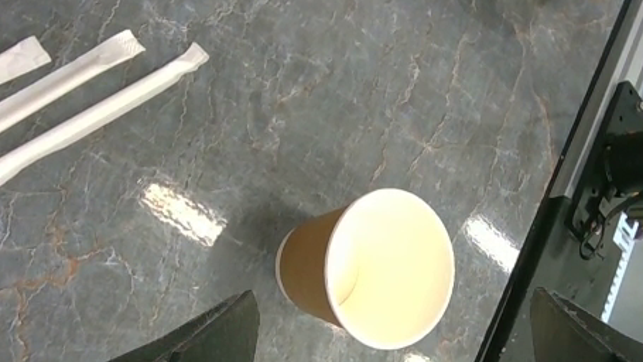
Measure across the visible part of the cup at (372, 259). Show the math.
True size ~ 8.4 cm
Edges: (337, 324), (409, 193)
Apparent size = sqrt((409 - 337)**2 + (324 - 193)**2) = 149 px
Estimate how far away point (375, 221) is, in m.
0.350
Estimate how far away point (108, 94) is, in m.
0.307
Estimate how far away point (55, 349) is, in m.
0.288
